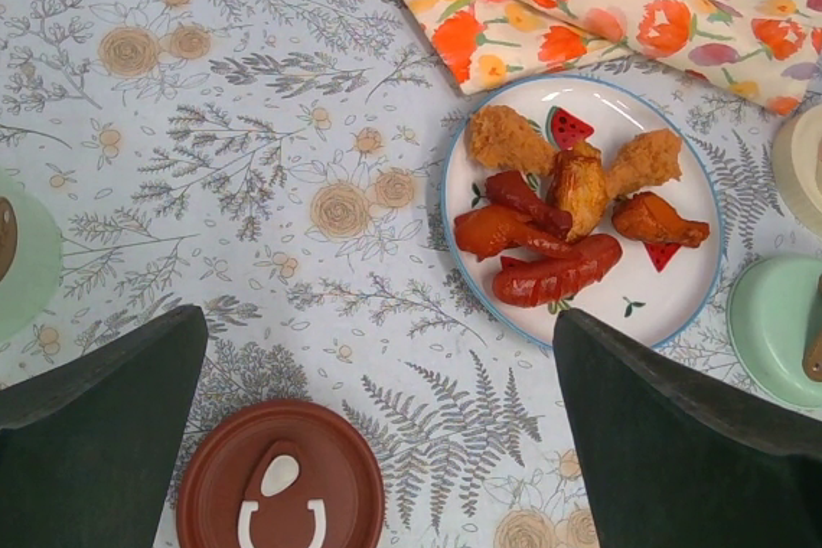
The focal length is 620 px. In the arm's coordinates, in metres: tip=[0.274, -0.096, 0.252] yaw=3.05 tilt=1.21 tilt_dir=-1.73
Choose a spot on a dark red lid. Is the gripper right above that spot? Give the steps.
Dark red lid: pixel (294, 527)
Where the gripper would land: (318, 397)
Gap right in the picture ≈ -0.012 m
Gap up in the picture ≈ -0.071 m
Picture right, in the arm's axes = (cos(yaw), sin(yaw)) = (cos(3.05), sin(3.05)) = (-0.996, 0.091)
Picture up, in the arm's axes = (-sin(yaw), cos(yaw)) = (-0.091, -0.996)
Move = gap right × picture right + gap up × picture up = -0.012 × (-0.996, 0.091) + (-0.071) × (-0.091, -0.996) = (0.018, 0.070) m
Target = tip + move = (0.274, -0.096) + (0.018, 0.070) = (0.292, -0.026) m
Length of the move = √(0.018² + 0.070²) = 0.072 m
Lined up (within 0.02 m)? 0.072 ≥ 0.02, so no
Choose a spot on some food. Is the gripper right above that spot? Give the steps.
Food: pixel (511, 146)
Where the gripper would land: (318, 397)
Gap right in the picture ≈ 0.118 m
Gap up in the picture ≈ 0.159 m
Picture right, in the arm's axes = (cos(yaw), sin(yaw)) = (cos(3.05), sin(3.05)) = (-0.996, 0.091)
Picture up, in the arm's axes = (-sin(yaw), cos(yaw)) = (-0.091, -0.996)
Move = gap right × picture right + gap up × picture up = 0.118 × (-0.996, 0.091) + 0.159 × (-0.091, -0.996) = (-0.132, -0.148) m
Target = tip + move = (0.274, -0.096) + (-0.132, -0.148) = (0.142, -0.244) m
Length of the move = √((-0.132)² + (-0.148)²) = 0.198 m
Lined up (within 0.02 m)? 0.198 ≥ 0.02, so no
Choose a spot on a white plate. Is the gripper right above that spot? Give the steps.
White plate: pixel (664, 296)
Where the gripper would land: (318, 397)
Gap right in the picture ≈ 0.235 m
Gap up in the picture ≈ 0.070 m
Picture right, in the arm's axes = (cos(yaw), sin(yaw)) = (cos(3.05), sin(3.05)) = (-0.996, 0.091)
Picture up, in the arm's axes = (-sin(yaw), cos(yaw)) = (-0.091, -0.996)
Move = gap right × picture right + gap up × picture up = 0.235 × (-0.996, 0.091) + 0.070 × (-0.091, -0.996) = (-0.240, -0.048) m
Target = tip + move = (0.274, -0.096) + (-0.240, -0.048) = (0.034, -0.144) m
Length of the move = √((-0.240)² + (-0.048)²) = 0.245 m
Lined up (within 0.02 m)? 0.245 ≥ 0.02, so no
